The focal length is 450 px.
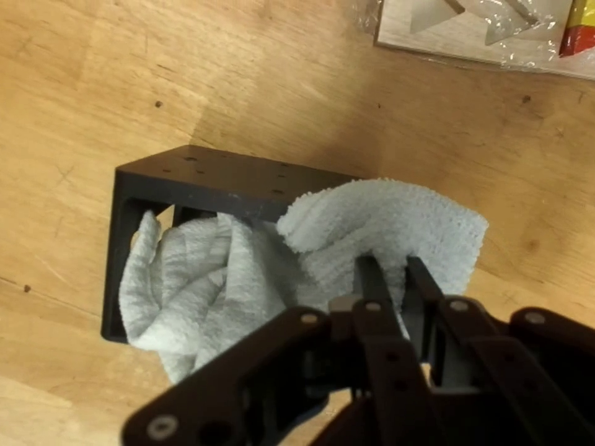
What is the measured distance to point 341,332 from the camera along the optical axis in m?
0.123

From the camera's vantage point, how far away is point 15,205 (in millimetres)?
325

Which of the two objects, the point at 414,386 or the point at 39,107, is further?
the point at 39,107

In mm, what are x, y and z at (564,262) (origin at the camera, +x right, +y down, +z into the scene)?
(201, 30, 337)

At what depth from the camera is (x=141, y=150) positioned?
0.316 m

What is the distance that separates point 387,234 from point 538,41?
0.205 meters

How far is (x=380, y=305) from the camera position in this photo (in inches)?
5.03

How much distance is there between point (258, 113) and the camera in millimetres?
310

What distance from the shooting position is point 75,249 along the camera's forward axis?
13.10 inches

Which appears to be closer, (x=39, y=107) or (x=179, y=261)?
(x=179, y=261)

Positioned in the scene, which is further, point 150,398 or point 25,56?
point 150,398

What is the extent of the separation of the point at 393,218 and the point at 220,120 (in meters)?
0.181

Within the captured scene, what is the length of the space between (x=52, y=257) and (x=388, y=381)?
1.028ft

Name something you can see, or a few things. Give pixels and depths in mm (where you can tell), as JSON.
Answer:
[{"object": "black box", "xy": [226, 176]}, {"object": "white cloth", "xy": [201, 291], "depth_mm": 186}]

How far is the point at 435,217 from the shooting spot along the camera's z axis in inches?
6.74

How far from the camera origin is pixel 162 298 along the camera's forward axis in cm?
19.0

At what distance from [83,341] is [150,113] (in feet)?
0.594

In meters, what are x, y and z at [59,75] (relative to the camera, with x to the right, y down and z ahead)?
(-0.156, -0.097, 0.304)
